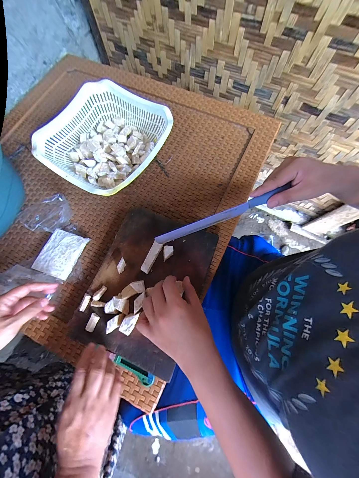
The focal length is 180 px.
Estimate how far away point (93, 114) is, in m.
0.439
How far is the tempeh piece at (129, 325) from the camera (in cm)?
36.1
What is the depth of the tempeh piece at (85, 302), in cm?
38.3
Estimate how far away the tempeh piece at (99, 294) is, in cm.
39.0
